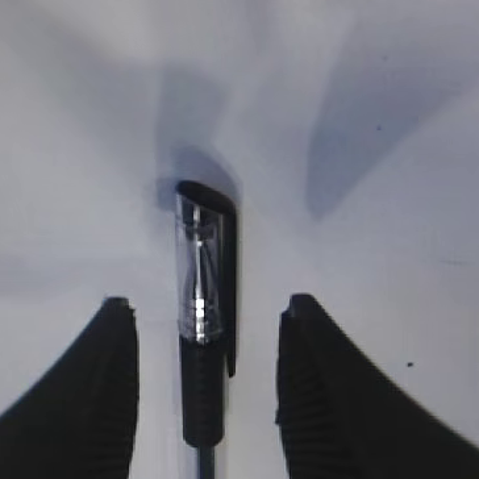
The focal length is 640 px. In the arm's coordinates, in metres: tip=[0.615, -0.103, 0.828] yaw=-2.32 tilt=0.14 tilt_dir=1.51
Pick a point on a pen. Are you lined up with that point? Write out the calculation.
Pen: at (207, 282)
Where the gripper would land: (212, 252)
Offset right in the image ≈ -0.001 m
Offset up in the image ≈ -0.008 m
Image right, in the arm's axes = (cos(yaw), sin(yaw)) = (cos(-2.32), sin(-2.32)) = (-0.681, -0.732)
Image up, in the arm's axes = (-sin(yaw), cos(yaw)) = (0.732, -0.681)
Move = offset right × image right + offset up × image up = -0.001 × (-0.681, -0.732) + (-0.008) × (0.732, -0.681) = (-0.005, 0.006) m
Target = tip + move = (0.615, -0.103) + (-0.005, 0.006) = (0.610, -0.097) m
Length of the move = √((-0.005)² + 0.006²) = 0.008 m
Lined up (within 0.02 m)? 0.008 < 0.02, so yes
